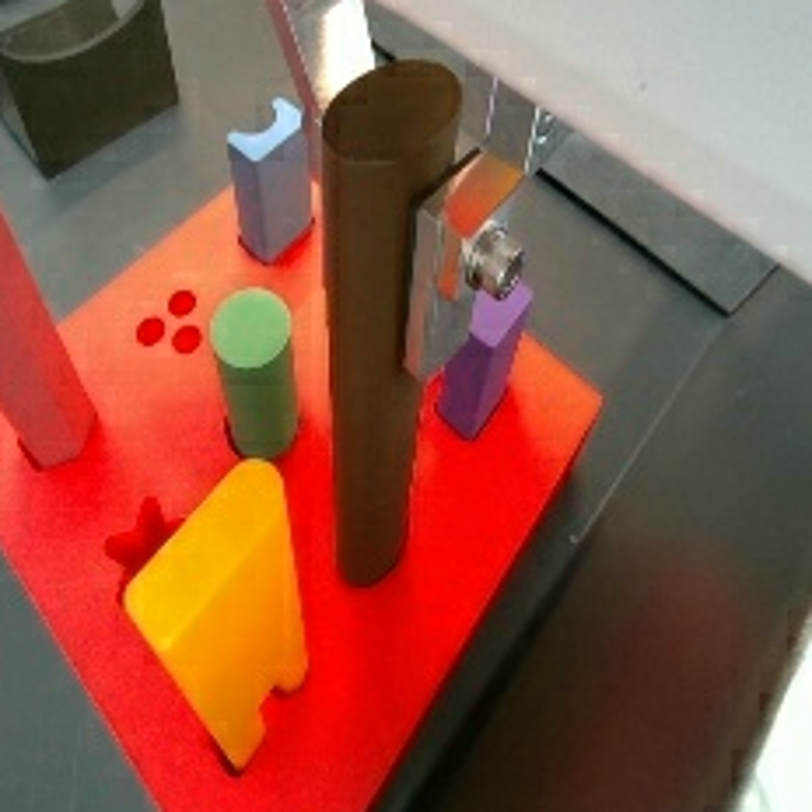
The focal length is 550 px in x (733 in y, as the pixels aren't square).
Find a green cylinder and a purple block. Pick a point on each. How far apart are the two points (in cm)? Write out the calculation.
Green cylinder: pixel (250, 330), depth ≈ 21.8 cm
Purple block: pixel (474, 379), depth ≈ 23.2 cm
Difference across the image ≈ 9.3 cm
Depth difference = 23.2 - 21.8 = 1.4 cm
Straight-line distance = sqrt(difference across the image^2 + depth difference^2) = sqrt(9.3^2 + 1.4^2) = 9.4 cm
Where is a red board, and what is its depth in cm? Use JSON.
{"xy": [383, 656], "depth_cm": 21.3}
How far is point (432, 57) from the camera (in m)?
0.47
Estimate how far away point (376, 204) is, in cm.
11.3
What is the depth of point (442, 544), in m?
0.23
